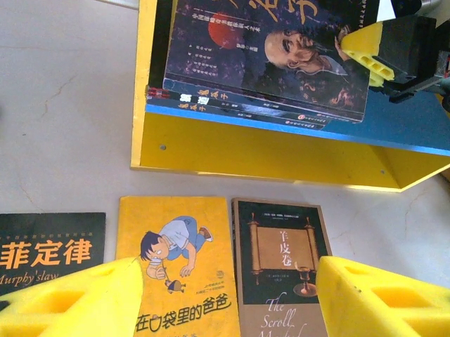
Tallying items from right to left across the image, does the brown book at <280, 238> get tallied before the yellow book at <177, 234>?
[1] yes
[2] no
Answer: [1] yes
If the yellow book at <177, 234> slid into the brown book at <280, 238>, which way would the brown book at <280, 238> get knocked from the camera's view, left or right?
[1] left
[2] right
Answer: [2] right
Viewing the camera frame through a mirror by mistake, on which side of the gripper would the portrait book at <271, 54> seem to be, right or left?
[1] right
[2] left
Answer: [2] left
